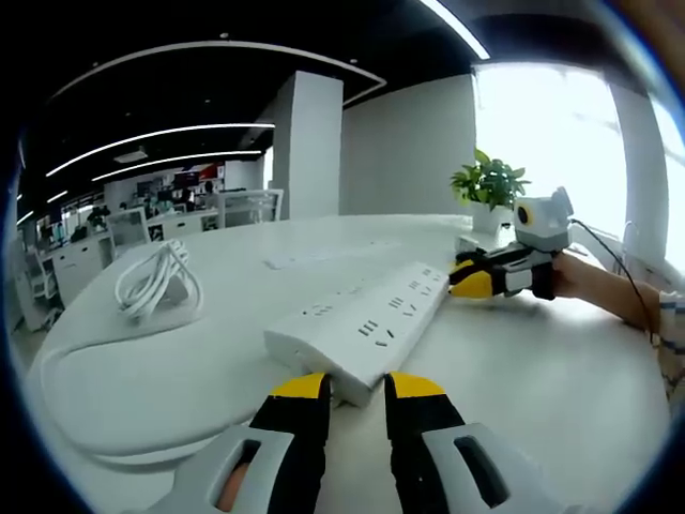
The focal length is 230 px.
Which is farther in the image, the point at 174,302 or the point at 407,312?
the point at 174,302

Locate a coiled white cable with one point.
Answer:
[158,281]

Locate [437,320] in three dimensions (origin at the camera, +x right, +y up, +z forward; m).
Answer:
(0.083, -0.049, 0.214)

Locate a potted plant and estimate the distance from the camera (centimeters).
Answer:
(490, 184), 75.5 centimeters

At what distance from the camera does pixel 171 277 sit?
0.203 meters

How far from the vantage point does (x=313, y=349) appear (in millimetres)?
115

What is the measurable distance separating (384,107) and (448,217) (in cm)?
239.5

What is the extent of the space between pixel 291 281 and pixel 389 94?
3.348 meters

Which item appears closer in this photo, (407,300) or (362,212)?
(407,300)

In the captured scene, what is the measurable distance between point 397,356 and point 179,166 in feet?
19.009

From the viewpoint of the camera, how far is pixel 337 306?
0.159 meters

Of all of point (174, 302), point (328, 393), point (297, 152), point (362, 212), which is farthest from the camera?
point (362, 212)

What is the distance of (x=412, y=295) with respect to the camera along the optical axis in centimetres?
19.9

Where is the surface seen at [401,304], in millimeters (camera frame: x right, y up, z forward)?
(39, -27, 181)

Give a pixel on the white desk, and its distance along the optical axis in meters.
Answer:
(535, 375), 0.126 meters

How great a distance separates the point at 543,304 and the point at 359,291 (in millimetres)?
274

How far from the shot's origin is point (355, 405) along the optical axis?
117 mm

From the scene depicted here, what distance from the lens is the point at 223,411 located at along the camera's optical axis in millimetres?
100

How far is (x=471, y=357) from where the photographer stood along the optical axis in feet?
0.520

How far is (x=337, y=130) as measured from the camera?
102.18 inches

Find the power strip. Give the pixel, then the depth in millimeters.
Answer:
(369, 317), 154 millimeters
